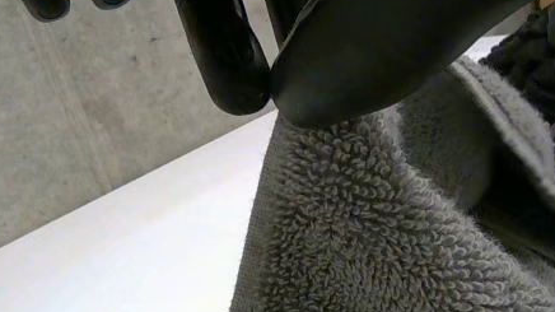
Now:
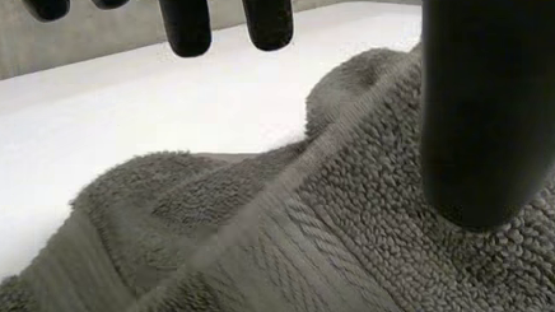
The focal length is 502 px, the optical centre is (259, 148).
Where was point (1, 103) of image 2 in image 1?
[112, 223]
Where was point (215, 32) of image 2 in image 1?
hidden
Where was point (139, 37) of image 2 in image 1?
[215, 128]
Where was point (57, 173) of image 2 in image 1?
[195, 297]
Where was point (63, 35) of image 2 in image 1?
[146, 143]
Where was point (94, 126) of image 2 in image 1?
[210, 237]
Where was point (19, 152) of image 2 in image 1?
[150, 277]
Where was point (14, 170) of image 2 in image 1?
[153, 298]
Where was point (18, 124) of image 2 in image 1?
[136, 245]
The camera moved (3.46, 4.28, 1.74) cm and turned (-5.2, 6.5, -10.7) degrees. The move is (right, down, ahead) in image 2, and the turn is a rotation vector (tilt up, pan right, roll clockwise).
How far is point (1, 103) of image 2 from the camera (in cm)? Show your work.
Same point in image 1: (112, 223)
Lens distortion: small
Without the rotation = (112, 223) rotated by (5.2, -6.5, 10.7) degrees = (42, 144)
Disparity in x = 42 - 1 = 41 px
Pixels from centre = 42 - 259 = -217 px
Depth = (focal length · move right - pixels from centre · move ahead) / disparity = (502 · 3.46 - (-217) · 1.74) / 41 = (1736.92 - (-377.58)) / 41 = 2114.5 / 41 = 51.6 cm
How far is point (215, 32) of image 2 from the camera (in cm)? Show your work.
Same point in image 1: hidden, so can't triangulate
Depth by eye ≈ 78.7 cm
